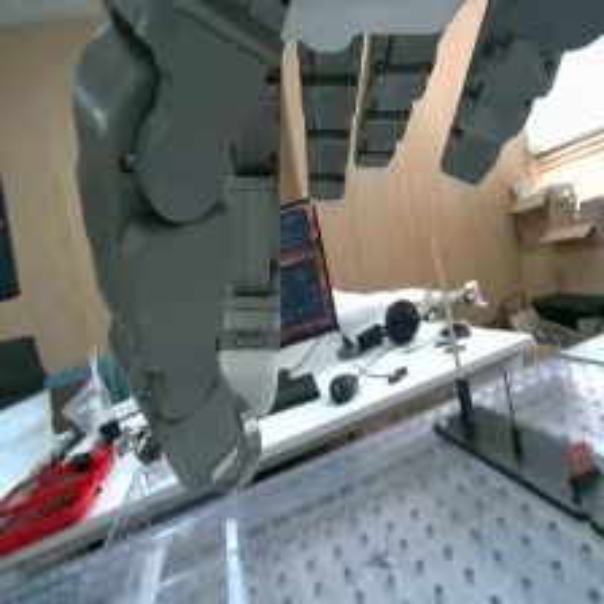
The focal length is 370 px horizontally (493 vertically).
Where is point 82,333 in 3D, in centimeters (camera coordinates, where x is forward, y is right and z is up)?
(237.4, -144.7, -15.8)

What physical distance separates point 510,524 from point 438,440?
0.141 meters

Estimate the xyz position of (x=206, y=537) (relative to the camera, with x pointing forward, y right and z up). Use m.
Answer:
(0.365, -0.099, -0.178)

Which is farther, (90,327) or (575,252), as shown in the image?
(575,252)

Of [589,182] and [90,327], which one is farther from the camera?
[589,182]

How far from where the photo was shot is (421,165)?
2.847 m

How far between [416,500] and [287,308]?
0.771 metres

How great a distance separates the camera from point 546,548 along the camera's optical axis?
0.835 feet

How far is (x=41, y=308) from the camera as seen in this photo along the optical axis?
2.322m

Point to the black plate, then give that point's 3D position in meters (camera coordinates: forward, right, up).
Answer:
[519, 465], at (0.335, 0.195, -0.113)

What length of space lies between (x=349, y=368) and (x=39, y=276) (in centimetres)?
223.8

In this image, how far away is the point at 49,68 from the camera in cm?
236.1

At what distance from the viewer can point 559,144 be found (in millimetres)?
2862

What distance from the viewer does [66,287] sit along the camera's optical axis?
7.740 feet

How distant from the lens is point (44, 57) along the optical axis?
2.354 m

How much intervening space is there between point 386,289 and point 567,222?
1.392 meters

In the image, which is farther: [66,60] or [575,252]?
[575,252]

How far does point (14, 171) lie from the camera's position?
2.308 m
